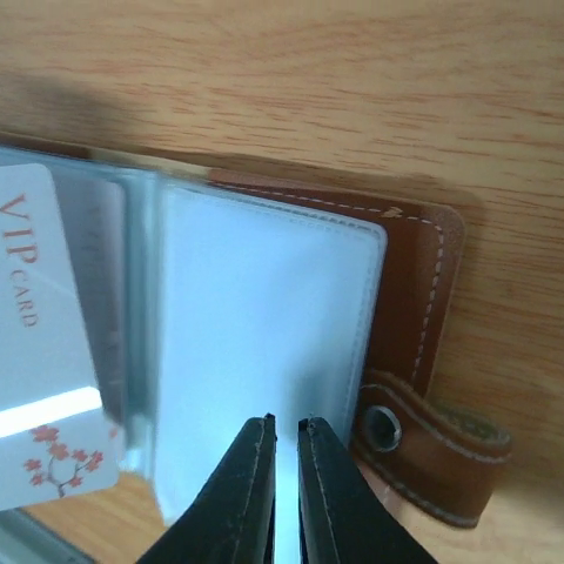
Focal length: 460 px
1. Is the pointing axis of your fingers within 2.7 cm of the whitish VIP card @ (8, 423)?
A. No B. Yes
A
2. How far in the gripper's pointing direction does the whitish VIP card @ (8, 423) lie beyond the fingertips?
1.3 cm
